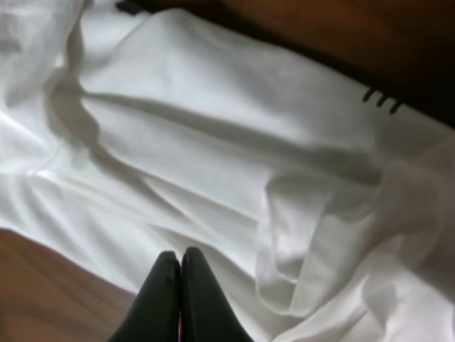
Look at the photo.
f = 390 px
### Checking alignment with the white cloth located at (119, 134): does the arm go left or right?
left

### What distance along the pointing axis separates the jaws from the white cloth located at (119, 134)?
around 0.081 m

